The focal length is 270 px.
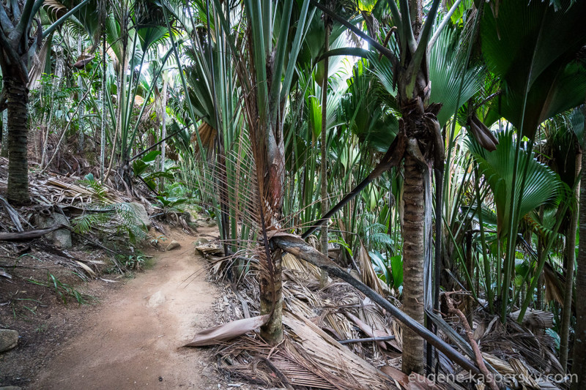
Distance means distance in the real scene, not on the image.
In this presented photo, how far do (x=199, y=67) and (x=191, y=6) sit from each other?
1.05 meters

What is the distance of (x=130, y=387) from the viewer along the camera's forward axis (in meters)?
1.25

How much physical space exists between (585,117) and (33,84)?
5.21 m

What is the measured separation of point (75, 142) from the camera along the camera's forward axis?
5141mm

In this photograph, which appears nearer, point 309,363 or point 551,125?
point 309,363

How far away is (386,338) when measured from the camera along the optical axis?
221cm

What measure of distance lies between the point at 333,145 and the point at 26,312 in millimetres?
3776

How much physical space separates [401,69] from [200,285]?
7.50 feet

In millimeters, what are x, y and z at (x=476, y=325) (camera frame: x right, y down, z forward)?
(1849, 1321, 2682)

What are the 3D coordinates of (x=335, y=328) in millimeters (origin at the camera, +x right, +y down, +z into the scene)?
(359, 1123, 2229)

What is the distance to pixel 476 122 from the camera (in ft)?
5.96

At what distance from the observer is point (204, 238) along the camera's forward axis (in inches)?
158

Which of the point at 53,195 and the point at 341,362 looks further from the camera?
the point at 53,195

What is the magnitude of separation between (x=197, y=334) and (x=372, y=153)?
10.3ft

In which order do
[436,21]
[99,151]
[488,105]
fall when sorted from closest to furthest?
[436,21] < [488,105] < [99,151]

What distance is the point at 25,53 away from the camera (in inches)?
94.1

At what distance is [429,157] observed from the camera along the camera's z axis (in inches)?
51.9

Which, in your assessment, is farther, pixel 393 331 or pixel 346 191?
pixel 346 191

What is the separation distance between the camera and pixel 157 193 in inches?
223

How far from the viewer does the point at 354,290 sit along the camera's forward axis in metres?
2.94

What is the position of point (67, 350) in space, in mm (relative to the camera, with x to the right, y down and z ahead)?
(-1256, 866, 1483)

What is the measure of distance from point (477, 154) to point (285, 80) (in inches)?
83.0

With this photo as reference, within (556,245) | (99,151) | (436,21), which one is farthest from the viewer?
(99,151)
